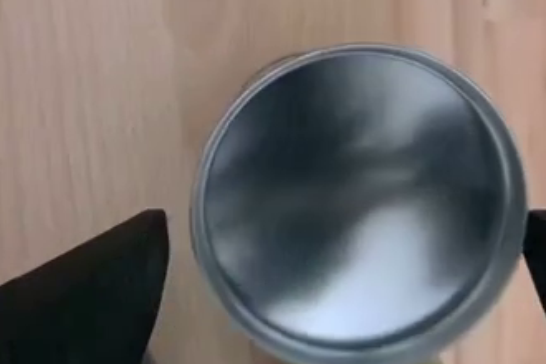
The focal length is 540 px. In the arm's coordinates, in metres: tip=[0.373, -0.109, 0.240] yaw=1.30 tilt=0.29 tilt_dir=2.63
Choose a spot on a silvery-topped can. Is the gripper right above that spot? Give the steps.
Silvery-topped can: at (354, 194)
Spot straight below the gripper: (350, 218)
Offset right in the image ≈ 0.002 m
Offset up in the image ≈ 0.006 m
Image right, in the arm's axes = (cos(yaw), sin(yaw)) = (cos(1.30), sin(1.30)) = (0.267, 0.964)
Image up, in the arm's axes = (-sin(yaw), cos(yaw)) = (-0.964, 0.267)
Move = offset right × image right + offset up × image up = 0.002 × (0.267, 0.964) + 0.006 × (-0.964, 0.267) = (-0.005, 0.004) m
Goal = tip + move = (0.373, -0.109) + (-0.005, 0.004) = (0.368, -0.105) m
Length of the move = √((-0.005)² + 0.004²) = 0.006 m
Lined up (within 0.02 m)? 0.006 < 0.02, so yes
